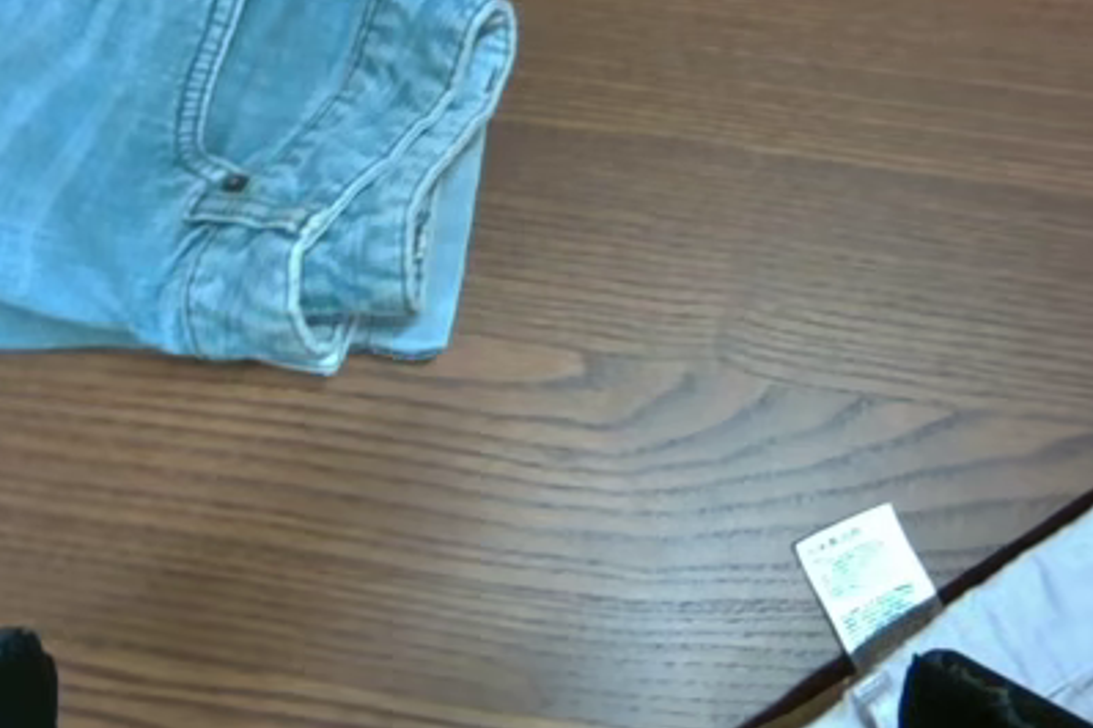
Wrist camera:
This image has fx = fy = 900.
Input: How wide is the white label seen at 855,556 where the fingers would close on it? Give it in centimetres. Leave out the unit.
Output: 3.5
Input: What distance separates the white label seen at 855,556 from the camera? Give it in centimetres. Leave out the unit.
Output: 29.8
